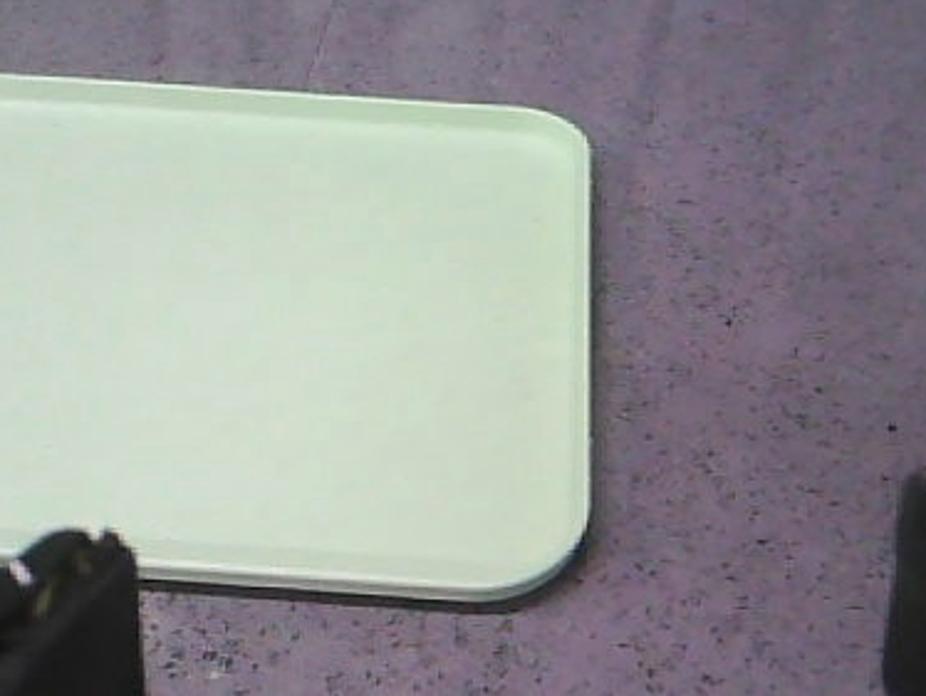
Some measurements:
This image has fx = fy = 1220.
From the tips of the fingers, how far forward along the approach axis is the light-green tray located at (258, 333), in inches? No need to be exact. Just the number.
12

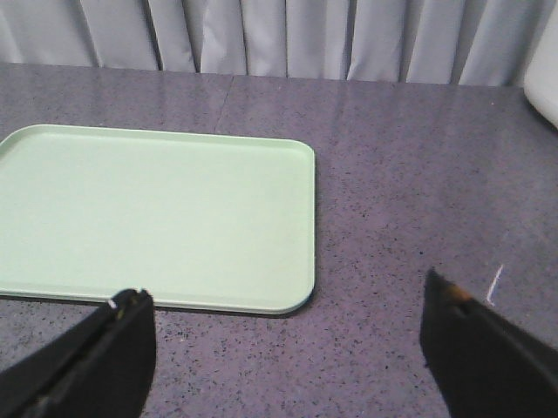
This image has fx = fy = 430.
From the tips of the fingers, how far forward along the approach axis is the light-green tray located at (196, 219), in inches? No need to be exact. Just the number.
12

